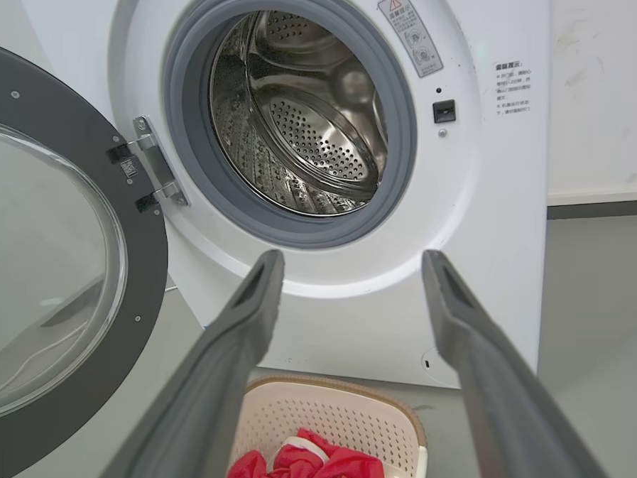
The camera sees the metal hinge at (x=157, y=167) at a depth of 55 cm.
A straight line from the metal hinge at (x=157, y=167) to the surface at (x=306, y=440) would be 48 cm long.
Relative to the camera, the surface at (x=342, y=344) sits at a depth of 61 cm.
